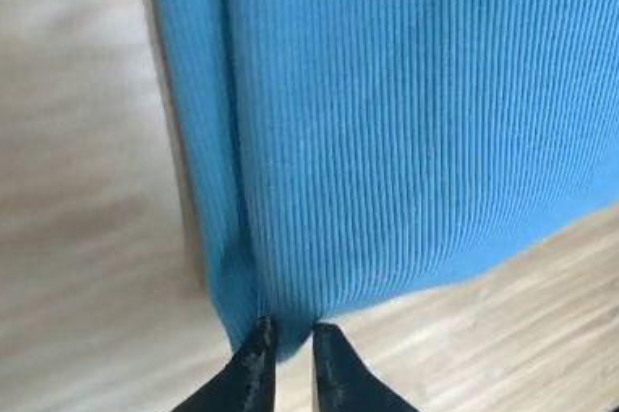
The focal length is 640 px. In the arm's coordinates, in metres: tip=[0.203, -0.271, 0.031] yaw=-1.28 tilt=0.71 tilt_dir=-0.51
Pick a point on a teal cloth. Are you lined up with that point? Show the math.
Teal cloth: at (418, 55)
Spot straight below the gripper: (296, 332)
Gap right in the picture ~ 0.024 m
Gap up in the picture ~ 0.062 m
Picture right, in the arm's axes = (cos(yaw), sin(yaw)) = (cos(-1.28), sin(-1.28)) = (0.287, -0.958)
Picture up, in the arm's axes = (-sin(yaw), cos(yaw)) = (0.958, 0.287)
Move = gap right * picture right + gap up * picture up = 0.024 * (0.287, -0.958) + 0.062 * (0.958, 0.287) = (0.066, -0.005) m
New position = tip + move = (0.203, -0.271) + (0.066, -0.005) = (0.269, -0.276) m
Length of the move = sqrt(0.066**2 + (-0.005)**2) = 0.066 m
Lined up (within 0.02 m)? 0.066 >= 0.02, so no
